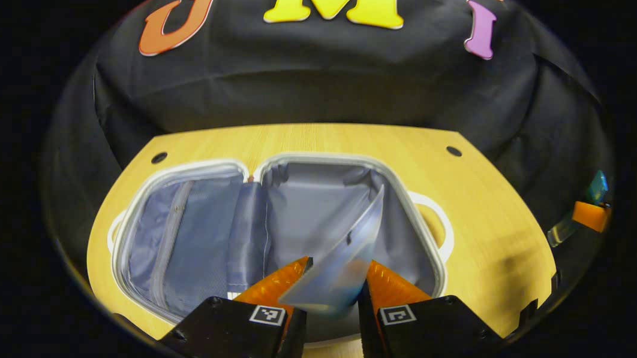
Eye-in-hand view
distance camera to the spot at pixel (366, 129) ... 507 millimeters
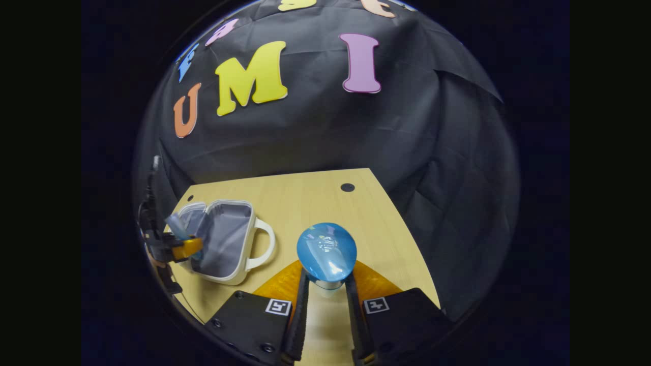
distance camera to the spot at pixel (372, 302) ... 66 millimeters
